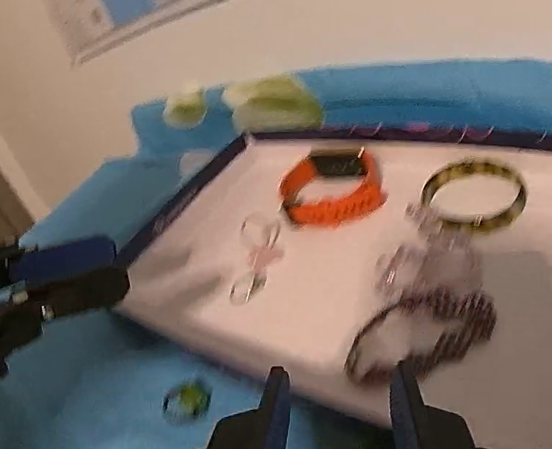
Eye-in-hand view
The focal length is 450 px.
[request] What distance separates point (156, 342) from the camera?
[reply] about 251 millimeters
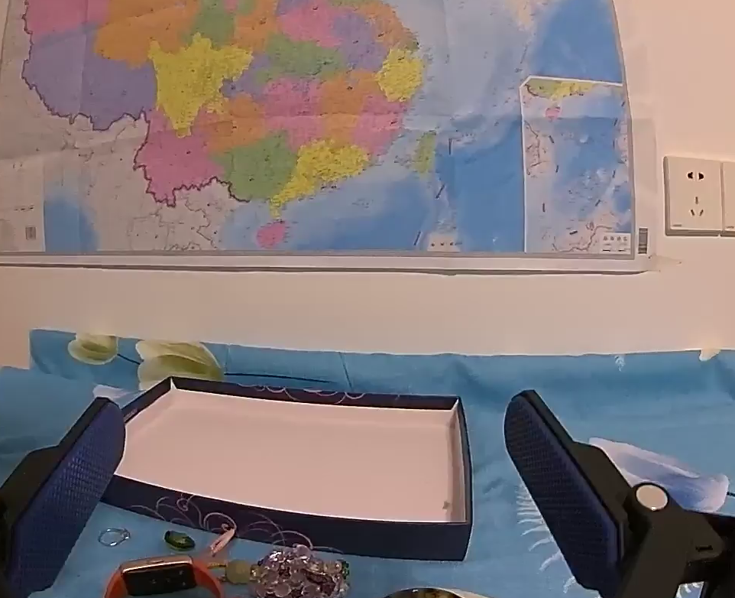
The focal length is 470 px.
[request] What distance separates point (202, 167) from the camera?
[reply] about 505 millimeters
